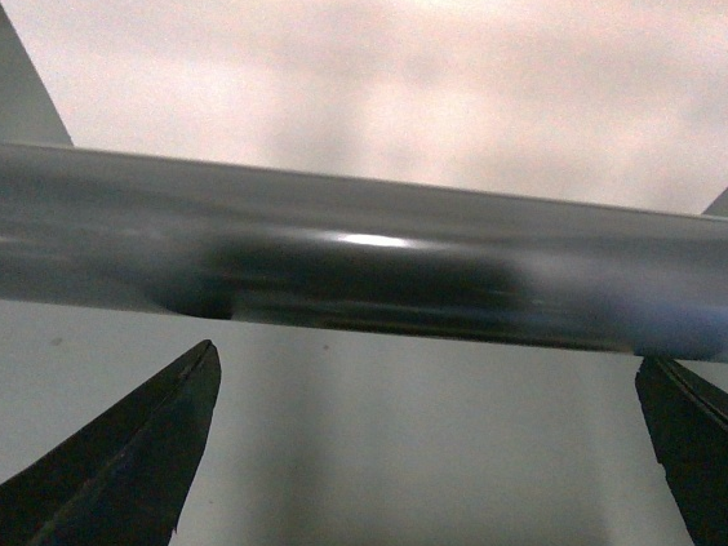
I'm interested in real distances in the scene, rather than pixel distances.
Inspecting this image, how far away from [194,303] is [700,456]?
0.293 feet

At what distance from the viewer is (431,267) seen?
90 mm

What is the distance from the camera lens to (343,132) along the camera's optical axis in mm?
640

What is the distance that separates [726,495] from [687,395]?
0.049 ft

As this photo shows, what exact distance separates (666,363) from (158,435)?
11.0 cm

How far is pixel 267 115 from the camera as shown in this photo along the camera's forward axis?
24.79 inches

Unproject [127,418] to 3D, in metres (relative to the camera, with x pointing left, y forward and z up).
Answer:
(0.034, 0.075, -0.021)

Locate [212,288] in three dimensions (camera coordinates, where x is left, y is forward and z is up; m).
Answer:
(0.027, 0.093, -0.003)

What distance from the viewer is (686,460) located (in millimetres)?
83

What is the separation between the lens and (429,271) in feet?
0.297

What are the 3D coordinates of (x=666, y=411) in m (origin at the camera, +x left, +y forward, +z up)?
(-0.053, 0.088, -0.024)

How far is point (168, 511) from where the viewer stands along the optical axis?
8.3cm

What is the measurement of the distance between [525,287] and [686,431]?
35 mm

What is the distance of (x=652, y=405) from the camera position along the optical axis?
9.3 centimetres

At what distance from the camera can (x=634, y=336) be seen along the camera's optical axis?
91 millimetres

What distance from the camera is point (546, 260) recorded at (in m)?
0.088
